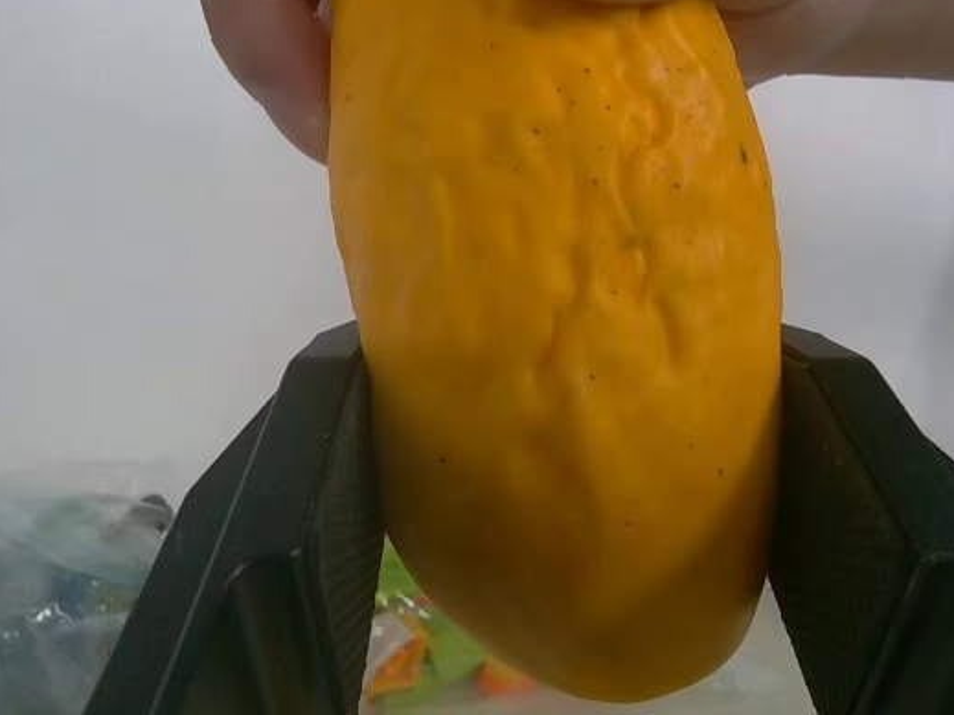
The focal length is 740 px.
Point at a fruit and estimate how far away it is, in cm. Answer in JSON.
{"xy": [567, 311], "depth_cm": 6.7}
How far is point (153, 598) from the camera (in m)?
0.06
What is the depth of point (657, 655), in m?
0.07
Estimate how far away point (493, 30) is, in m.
0.07
